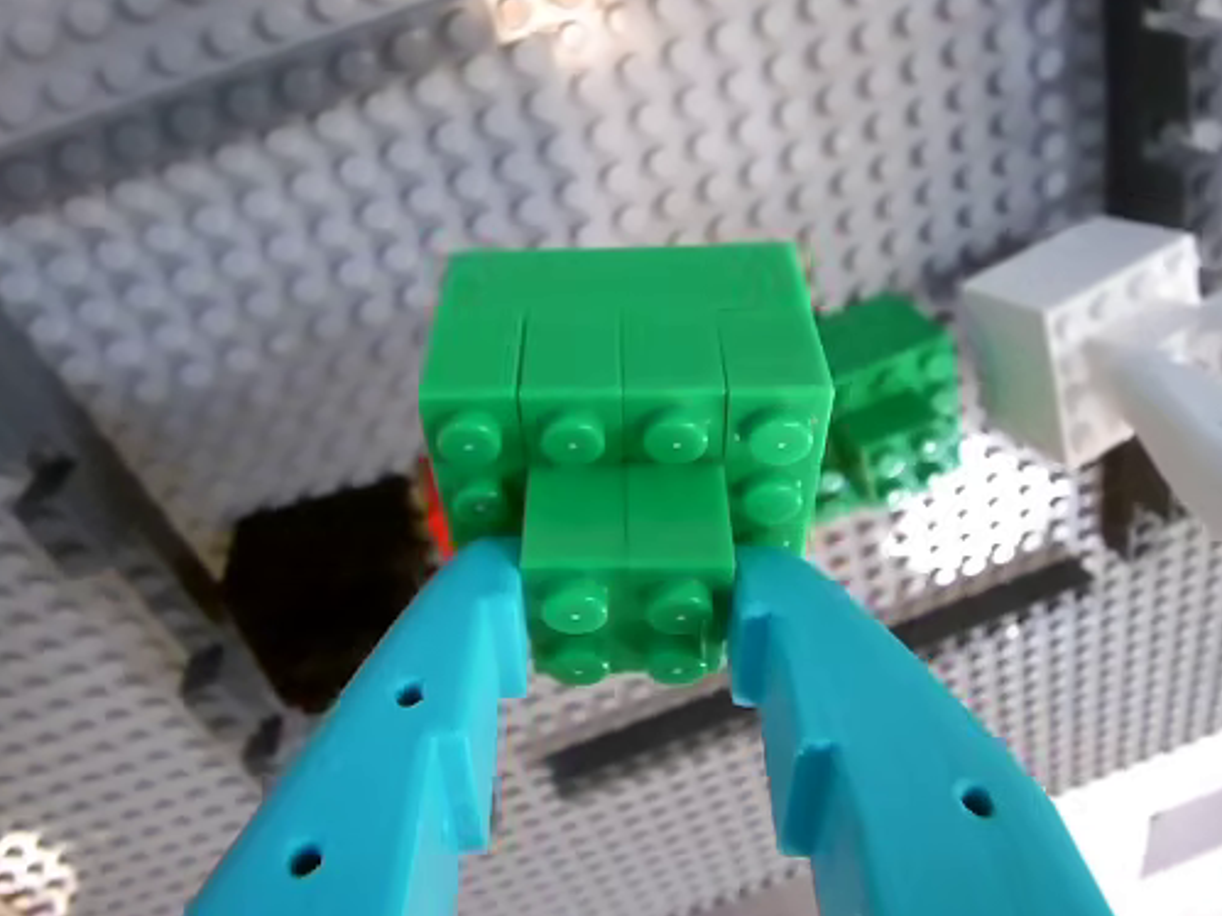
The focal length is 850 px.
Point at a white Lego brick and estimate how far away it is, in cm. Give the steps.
Location: (1034, 309)
Endpoints: (1011, 432), (1118, 222)
Apparent size = √((1118 - 1011)² + (432 - 222)²) = 236 px
Actual size ≈ 4.2 cm
Distance from the camera = focal length × actual size / apparent size = 850 × 4.2 / 236 = 15.1 cm
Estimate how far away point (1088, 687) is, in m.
0.234
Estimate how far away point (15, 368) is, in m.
0.126
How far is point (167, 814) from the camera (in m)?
0.188
